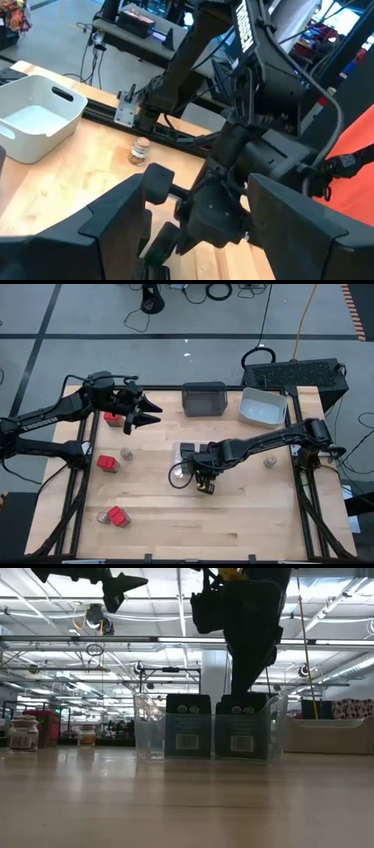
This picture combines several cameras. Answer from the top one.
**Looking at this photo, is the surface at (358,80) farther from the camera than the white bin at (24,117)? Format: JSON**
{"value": true}

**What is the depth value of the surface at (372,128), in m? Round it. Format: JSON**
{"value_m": 2.2}

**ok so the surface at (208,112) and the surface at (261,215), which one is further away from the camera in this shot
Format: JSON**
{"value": "surface at (208,112)"}

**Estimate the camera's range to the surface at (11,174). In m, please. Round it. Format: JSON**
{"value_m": 0.4}

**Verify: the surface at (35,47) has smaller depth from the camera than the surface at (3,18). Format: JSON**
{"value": false}

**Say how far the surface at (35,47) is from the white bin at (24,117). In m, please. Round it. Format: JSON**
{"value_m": 2.4}

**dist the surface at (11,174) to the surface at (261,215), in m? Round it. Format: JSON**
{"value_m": 0.5}

